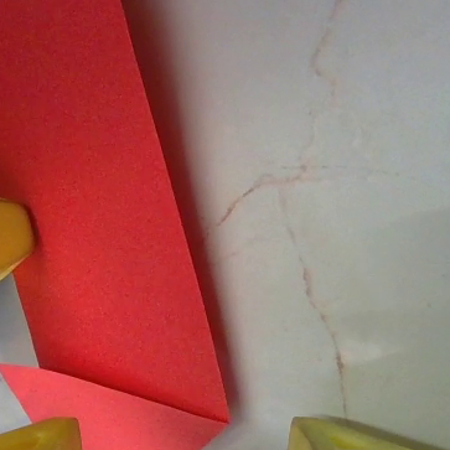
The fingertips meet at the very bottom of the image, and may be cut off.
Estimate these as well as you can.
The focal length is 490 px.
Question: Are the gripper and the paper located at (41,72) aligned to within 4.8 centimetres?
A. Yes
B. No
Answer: B. No

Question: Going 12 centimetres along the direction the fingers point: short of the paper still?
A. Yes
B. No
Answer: B. No

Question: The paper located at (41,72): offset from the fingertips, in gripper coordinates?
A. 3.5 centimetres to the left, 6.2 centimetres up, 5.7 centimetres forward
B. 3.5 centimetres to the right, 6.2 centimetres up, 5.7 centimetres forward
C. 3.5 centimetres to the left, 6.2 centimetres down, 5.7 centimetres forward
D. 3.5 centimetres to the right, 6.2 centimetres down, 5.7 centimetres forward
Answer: A. 3.5 centimetres to the left, 6.2 centimetres up, 5.7 centimetres forward

